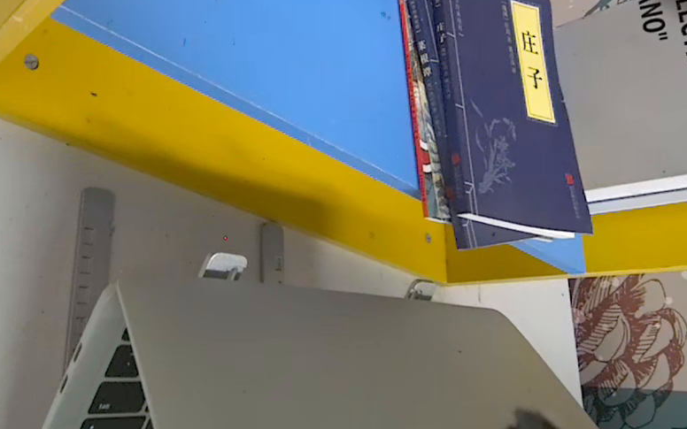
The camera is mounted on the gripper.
By my estimate, the surface at (10, 382) is 32.6cm from the camera.
Measured from the camera, the farther of the surface at (520, 319) and the surface at (433, 2) is the surface at (520, 319).
In camera coordinates, the surface at (390, 425) has a depth of 28.5cm.
Between the surface at (314, 410) and the surface at (10, 382), the distance is 18.7cm.
A straight line from the surface at (320, 117) to the surface at (520, 319) would be 50.3cm long.
From the lens, the surface at (314, 410) is about 25.9cm away.
In camera coordinates, the surface at (309, 382) has a depth of 27.0cm.
The z-distance from the camera to the surface at (320, 117) is 34.2cm.
